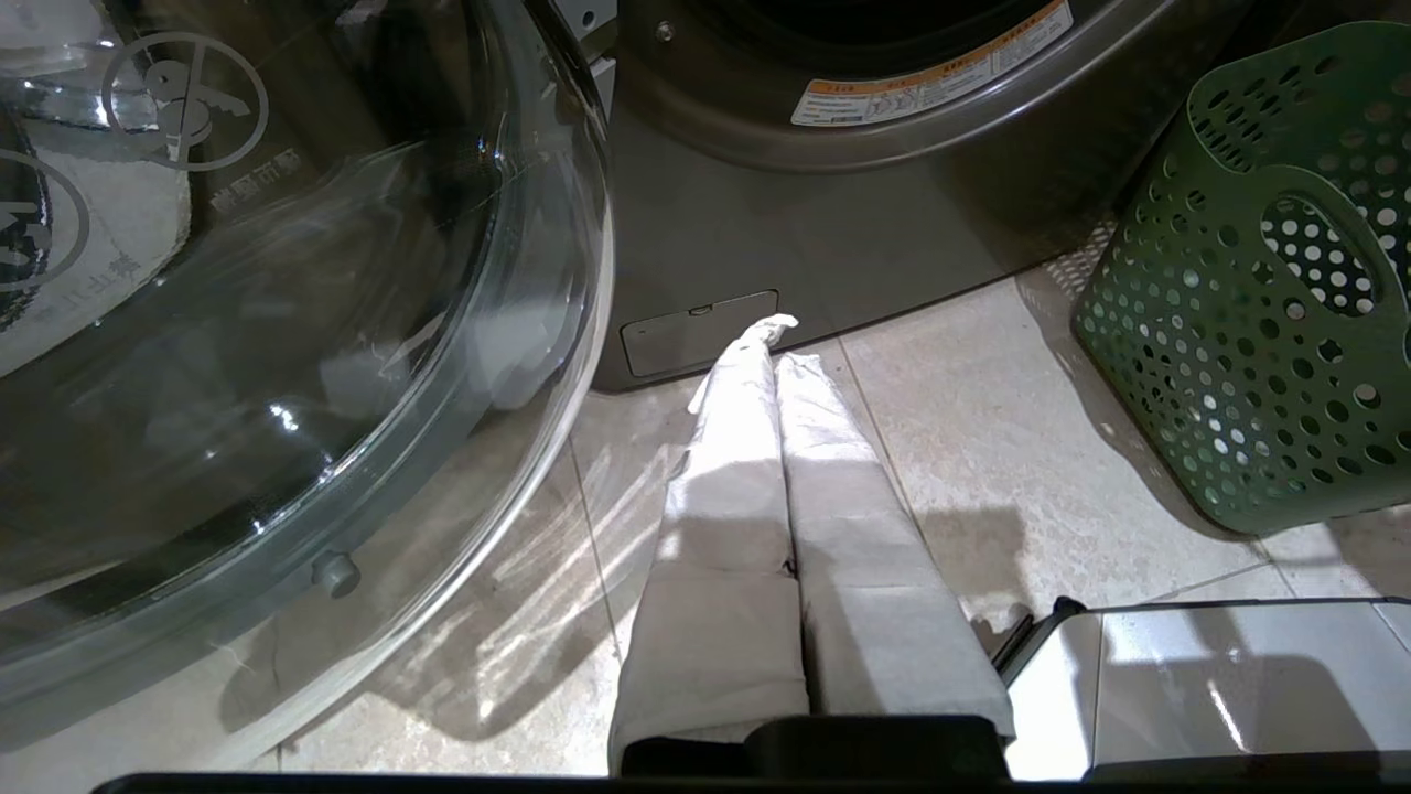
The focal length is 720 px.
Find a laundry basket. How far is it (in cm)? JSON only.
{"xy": [1241, 307], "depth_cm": 61.1}
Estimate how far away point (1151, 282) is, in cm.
71.1
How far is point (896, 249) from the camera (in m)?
0.754
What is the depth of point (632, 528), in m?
0.797
